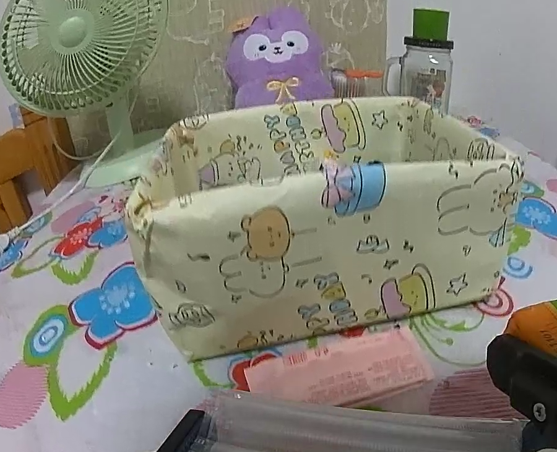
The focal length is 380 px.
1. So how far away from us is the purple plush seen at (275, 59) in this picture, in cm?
49 cm.
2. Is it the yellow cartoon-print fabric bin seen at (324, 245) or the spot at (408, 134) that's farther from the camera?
The spot at (408, 134).
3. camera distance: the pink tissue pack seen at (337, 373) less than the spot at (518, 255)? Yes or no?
Yes.
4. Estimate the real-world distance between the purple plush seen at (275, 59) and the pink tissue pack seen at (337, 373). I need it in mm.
443 mm.
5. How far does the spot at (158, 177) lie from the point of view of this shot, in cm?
20 cm.
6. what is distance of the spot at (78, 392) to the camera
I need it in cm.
20 cm.
